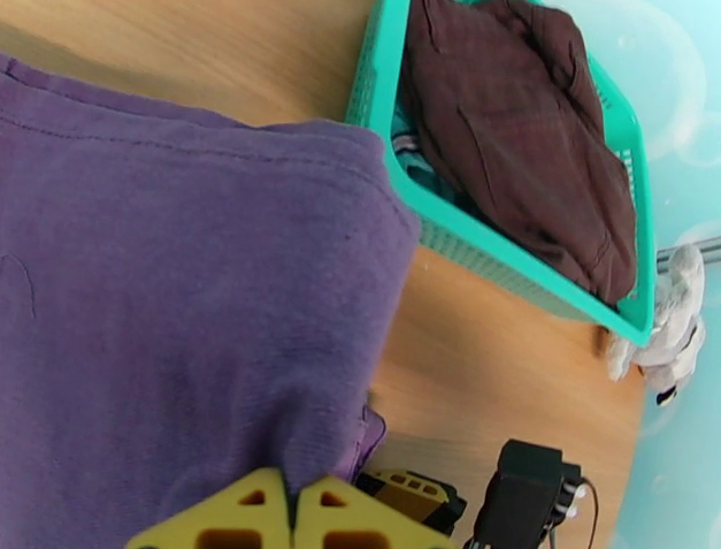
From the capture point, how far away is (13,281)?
0.176 meters

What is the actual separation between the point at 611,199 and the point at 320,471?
0.339 meters

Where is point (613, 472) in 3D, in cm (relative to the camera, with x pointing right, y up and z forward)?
(33.4, -25.3, 51.3)

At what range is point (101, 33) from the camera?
0.807 ft

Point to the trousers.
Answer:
[96, 294]

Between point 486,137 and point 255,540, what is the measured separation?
0.267 meters

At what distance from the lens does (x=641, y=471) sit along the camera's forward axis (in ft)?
2.011

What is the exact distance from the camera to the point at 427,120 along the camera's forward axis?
11.12 inches

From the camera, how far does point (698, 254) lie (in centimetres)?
46.2

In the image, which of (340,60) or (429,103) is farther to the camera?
(340,60)

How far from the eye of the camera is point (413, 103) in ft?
0.961

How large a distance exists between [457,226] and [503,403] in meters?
0.217

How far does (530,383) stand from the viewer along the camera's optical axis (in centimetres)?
42.0

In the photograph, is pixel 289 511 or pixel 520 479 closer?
pixel 289 511

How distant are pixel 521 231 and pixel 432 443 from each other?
0.167 metres

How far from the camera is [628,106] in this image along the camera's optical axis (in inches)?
17.55

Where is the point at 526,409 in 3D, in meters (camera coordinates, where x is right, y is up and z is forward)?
(0.155, -0.123, 0.412)

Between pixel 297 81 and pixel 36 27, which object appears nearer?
pixel 36 27
